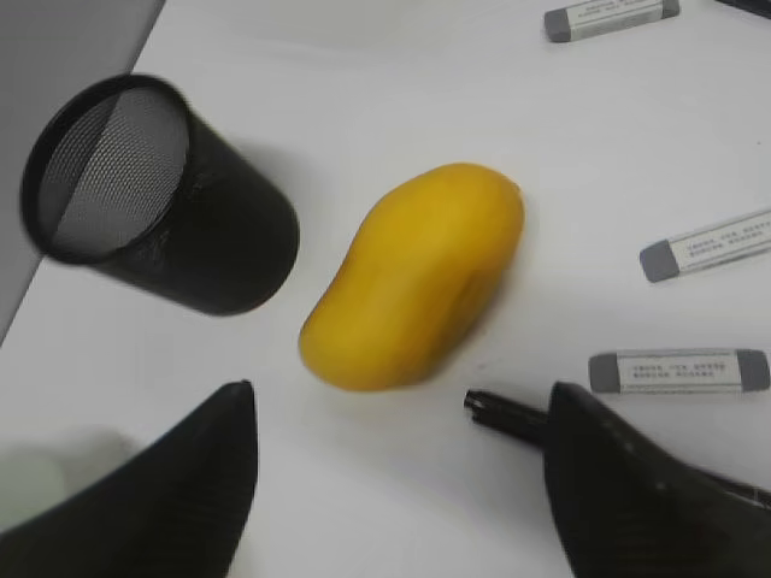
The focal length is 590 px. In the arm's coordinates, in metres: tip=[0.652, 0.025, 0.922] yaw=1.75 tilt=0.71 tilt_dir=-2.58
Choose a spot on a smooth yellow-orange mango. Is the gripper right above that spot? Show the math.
Smooth yellow-orange mango: at (429, 255)
Spot straight below the gripper: (494, 442)
Offset right in the picture ≈ -0.017 m
Offset up in the picture ≈ 0.069 m
Picture right, in the arm's axes = (cos(yaw), sin(yaw)) = (cos(1.75), sin(1.75)) = (-0.178, 0.984)
Picture up, in the arm's axes = (-sin(yaw), cos(yaw)) = (-0.984, -0.178)
Move = offset right × picture right + offset up × picture up = -0.017 × (-0.178, 0.984) + 0.069 × (-0.984, -0.178) = (-0.065, -0.029) m
Target = tip + move = (0.652, 0.025) + (-0.065, -0.029) = (0.587, -0.004) m
Distance to move = √((-0.065)² + (-0.029)²) = 0.071 m
Lined up (within 0.02 m)? 0.071 ≥ 0.02, so no
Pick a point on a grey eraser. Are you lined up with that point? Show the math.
Grey eraser: at (657, 259)
Spot straight below the gripper: (494, 442)
Offset right in the picture ≈ 0.070 m
Offset up in the picture ≈ 0.074 m
Picture right, in the arm's axes = (cos(yaw), sin(yaw)) = (cos(1.75), sin(1.75)) = (-0.178, 0.984)
Picture up, in the arm's axes = (-sin(yaw), cos(yaw)) = (-0.984, -0.178)
Move = offset right × picture right + offset up × picture up = 0.070 × (-0.178, 0.984) + 0.074 × (-0.984, -0.178) = (-0.085, 0.056) m
Target = tip + move = (0.652, 0.025) + (-0.085, 0.056) = (0.567, 0.081) m
Distance to move = √((-0.085)² + 0.056²) = 0.102 m
Lined up (within 0.02 m)? 0.102 ≥ 0.02, so no
